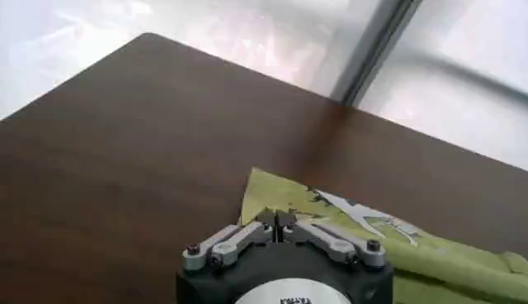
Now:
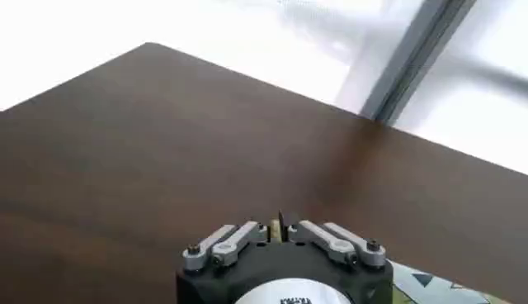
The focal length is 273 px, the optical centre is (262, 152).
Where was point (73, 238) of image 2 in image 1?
[123, 175]
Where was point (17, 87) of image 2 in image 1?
[14, 70]
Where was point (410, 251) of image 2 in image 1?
[351, 192]
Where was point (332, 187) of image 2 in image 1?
[299, 150]
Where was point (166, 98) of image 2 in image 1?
[169, 82]
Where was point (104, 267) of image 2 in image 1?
[146, 191]
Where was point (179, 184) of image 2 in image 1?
[187, 145]
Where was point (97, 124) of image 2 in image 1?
[121, 101]
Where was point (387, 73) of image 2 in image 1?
[352, 62]
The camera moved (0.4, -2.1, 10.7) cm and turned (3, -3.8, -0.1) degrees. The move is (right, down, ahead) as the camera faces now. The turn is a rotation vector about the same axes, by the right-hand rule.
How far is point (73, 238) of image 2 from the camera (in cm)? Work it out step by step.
Same point in image 1: (123, 175)
Lens distortion: small
With the camera's turn undone = (123, 175) rotated by (-3, 3.8, 0.1) degrees = (144, 188)
Disparity in x = 144 − 73 = 71 px
Pixels from centre = 144 − 262 = -118 px
Depth = (focal length × move right − pixels from centre × move ahead) ÷ disparity = (273 × 0.4 − (-118) × 10.7) ÷ 71 = (109.2 − (-1262.6)) ÷ 71 = 1371.8 ÷ 71 = 19.3 cm
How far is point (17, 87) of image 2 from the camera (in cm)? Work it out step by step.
Same point in image 1: (14, 70)
Lens distortion: small
With the camera's turn undone = (14, 70) rotated by (-3, 3.8, 0.1) degrees = (48, 89)
Disparity in x = 48 − 17 = 31 px
Pixels from centre = 48 − 262 = -214 px
Depth = (focal length × move right − pixels from centre × move ahead) ÷ disparity = (273 × 0.4 − (-214) × 10.7) ÷ 31 = (109.2 − (-2289.8)) ÷ 31 = 2399 ÷ 31 = 77.4 cm
